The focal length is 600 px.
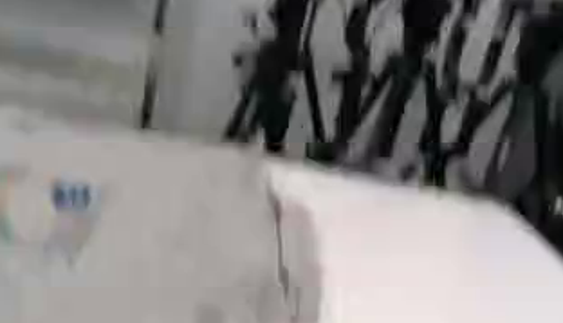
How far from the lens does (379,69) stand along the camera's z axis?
50.24 inches

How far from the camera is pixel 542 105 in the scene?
4.312 ft

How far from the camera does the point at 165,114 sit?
158.5 centimetres

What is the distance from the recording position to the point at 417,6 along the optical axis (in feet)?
4.15

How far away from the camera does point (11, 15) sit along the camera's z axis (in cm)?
106.3

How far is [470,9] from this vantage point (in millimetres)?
1372

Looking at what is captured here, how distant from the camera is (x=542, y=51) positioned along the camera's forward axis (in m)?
1.29

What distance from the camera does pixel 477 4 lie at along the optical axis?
1.38 metres
